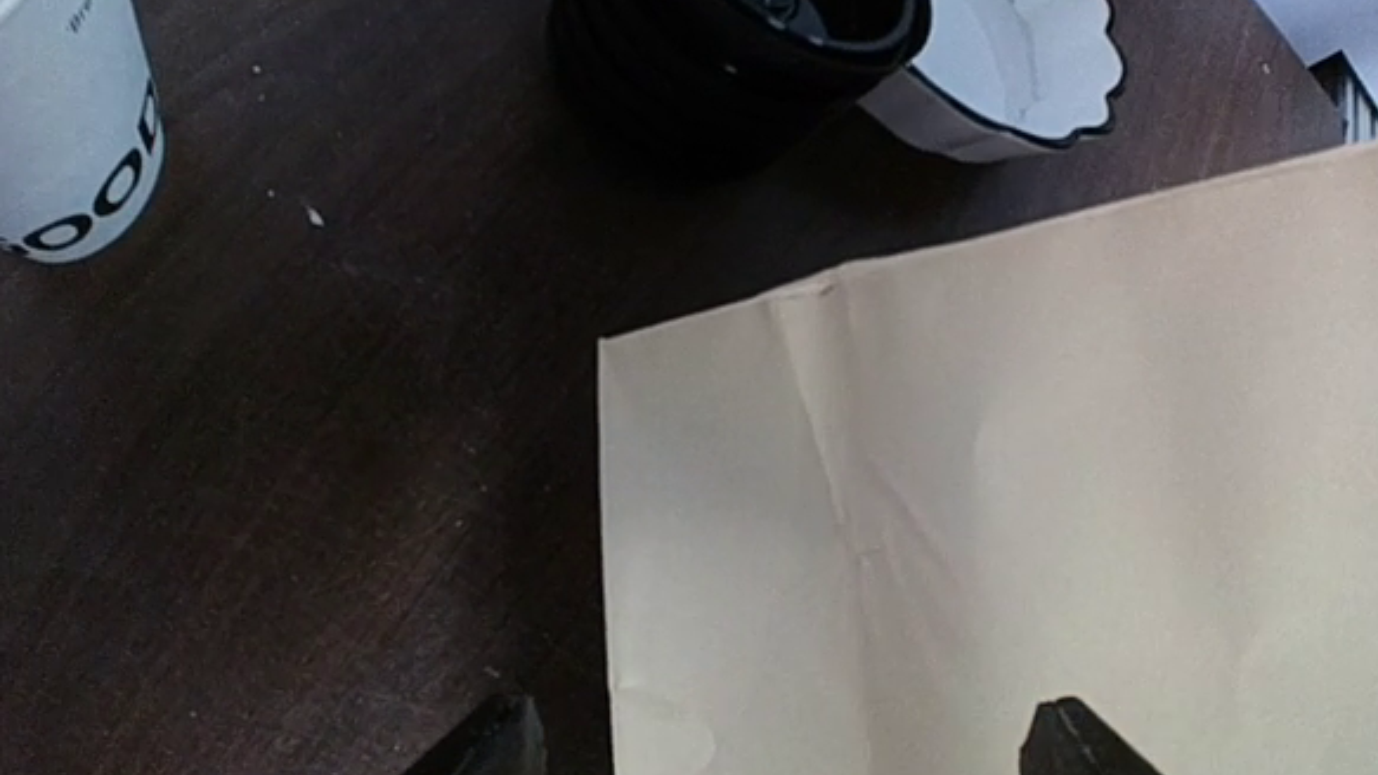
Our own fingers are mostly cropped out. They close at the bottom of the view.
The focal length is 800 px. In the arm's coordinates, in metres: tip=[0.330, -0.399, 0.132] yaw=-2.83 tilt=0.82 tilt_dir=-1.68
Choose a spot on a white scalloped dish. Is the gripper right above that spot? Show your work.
White scalloped dish: at (1005, 15)
Spot straight below the gripper: (603, 655)
Offset right in the picture ≈ 0.151 m
Offset up in the picture ≈ 0.251 m
Picture right, in the arm's axes = (cos(yaw), sin(yaw)) = (cos(-2.83), sin(-2.83)) = (-0.952, -0.307)
Picture up, in the arm's axes = (-sin(yaw), cos(yaw)) = (0.307, -0.952)
Move = offset right * picture right + offset up * picture up = 0.151 * (-0.952, -0.307) + 0.251 * (0.307, -0.952) = (-0.067, -0.285) m
Target = tip + move = (0.330, -0.399) + (-0.067, -0.285) = (0.263, -0.684) m
Length of the move = sqrt((-0.067)^2 + (-0.285)^2) = 0.293 m
Lined up (within 0.02 m)? 0.293 >= 0.02, so no
